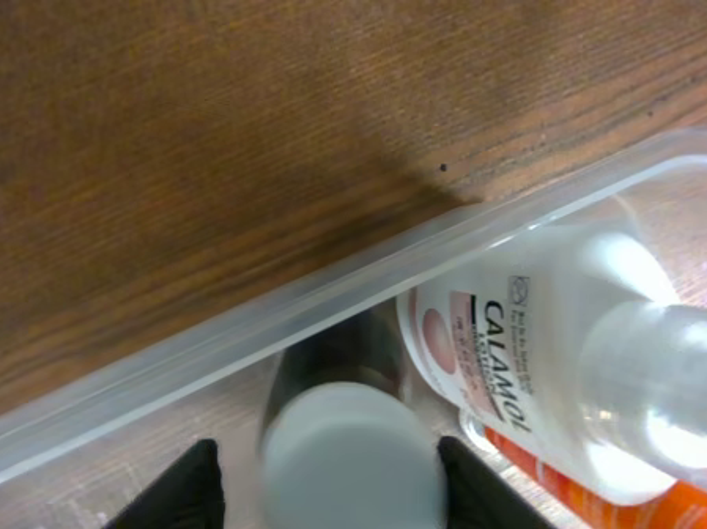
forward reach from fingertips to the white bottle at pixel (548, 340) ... 0.020m
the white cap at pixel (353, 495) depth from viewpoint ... 0.081m
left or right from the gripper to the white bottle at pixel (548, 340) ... Right
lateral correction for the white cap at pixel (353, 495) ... Right by 0.005m
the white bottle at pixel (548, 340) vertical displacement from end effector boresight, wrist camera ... Up by 0.015m
